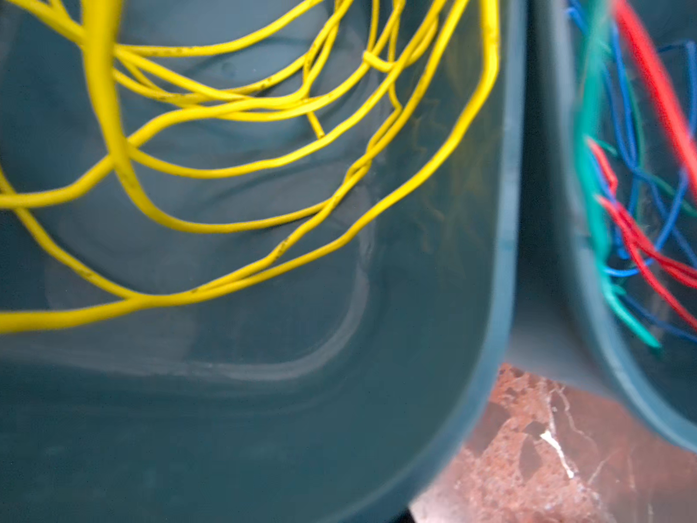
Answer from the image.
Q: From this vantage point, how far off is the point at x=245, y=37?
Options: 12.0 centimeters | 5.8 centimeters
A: 12.0 centimeters
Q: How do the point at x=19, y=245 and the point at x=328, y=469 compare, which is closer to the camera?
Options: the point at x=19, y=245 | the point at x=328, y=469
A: the point at x=328, y=469
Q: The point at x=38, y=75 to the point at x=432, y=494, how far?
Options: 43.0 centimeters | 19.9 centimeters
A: 19.9 centimeters
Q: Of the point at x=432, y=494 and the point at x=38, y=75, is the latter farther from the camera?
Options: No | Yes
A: No
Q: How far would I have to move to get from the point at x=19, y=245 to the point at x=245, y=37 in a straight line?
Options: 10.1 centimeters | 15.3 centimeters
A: 10.1 centimeters
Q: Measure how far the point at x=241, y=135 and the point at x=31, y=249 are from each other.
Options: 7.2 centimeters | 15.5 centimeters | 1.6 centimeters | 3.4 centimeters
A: 7.2 centimeters
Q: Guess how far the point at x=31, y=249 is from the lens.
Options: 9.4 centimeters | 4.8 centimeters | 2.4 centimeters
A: 9.4 centimeters
